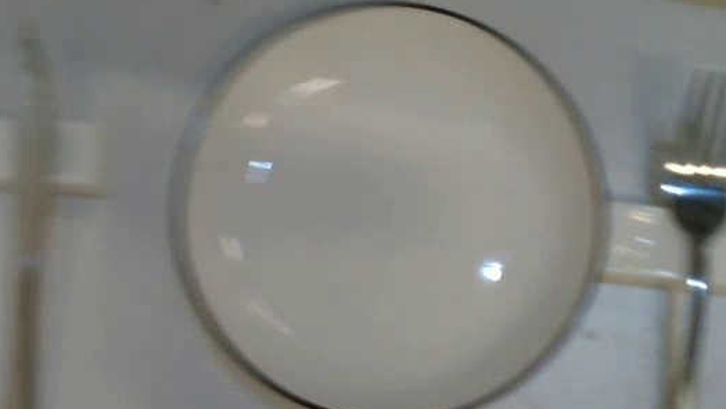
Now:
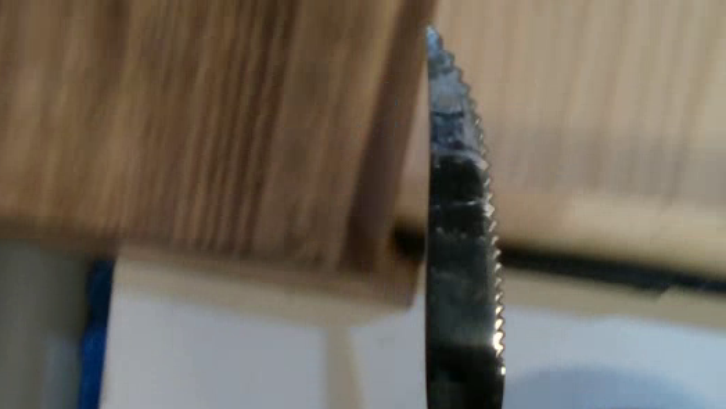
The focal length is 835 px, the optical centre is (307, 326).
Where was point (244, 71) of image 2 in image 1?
out of view
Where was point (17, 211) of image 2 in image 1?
out of view
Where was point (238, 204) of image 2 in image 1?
out of view
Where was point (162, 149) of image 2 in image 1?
out of view
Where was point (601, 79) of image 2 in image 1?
out of view
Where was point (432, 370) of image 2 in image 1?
moved
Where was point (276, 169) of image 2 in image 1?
out of view
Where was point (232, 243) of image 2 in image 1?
out of view
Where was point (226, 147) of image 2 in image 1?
out of view
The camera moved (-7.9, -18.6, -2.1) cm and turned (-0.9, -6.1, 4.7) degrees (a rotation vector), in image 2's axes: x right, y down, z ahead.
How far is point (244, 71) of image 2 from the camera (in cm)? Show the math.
In image 1: out of view, so can't triangulate
Estimated depth ≈ 34.6 cm
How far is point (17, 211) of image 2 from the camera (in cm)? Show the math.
In image 1: out of view, so can't triangulate
Estimated depth ≈ 36.8 cm
